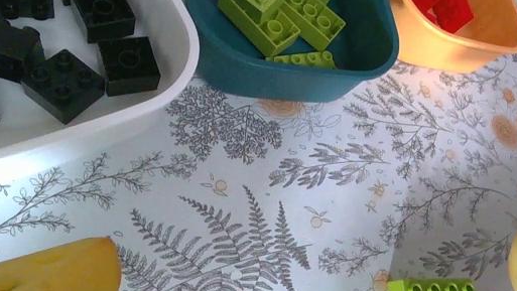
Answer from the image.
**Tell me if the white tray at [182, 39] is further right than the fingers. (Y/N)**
N.

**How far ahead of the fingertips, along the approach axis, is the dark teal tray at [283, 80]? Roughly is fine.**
18 cm.

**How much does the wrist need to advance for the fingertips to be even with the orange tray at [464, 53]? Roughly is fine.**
29 cm.

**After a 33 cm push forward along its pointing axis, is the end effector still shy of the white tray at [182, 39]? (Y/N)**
N.

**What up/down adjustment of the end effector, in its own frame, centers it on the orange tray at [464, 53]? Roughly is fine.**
4 cm down.

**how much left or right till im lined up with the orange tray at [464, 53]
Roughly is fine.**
15 cm to the right.

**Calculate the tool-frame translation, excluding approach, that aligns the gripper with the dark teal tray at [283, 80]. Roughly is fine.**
2 cm to the left, 3 cm down.

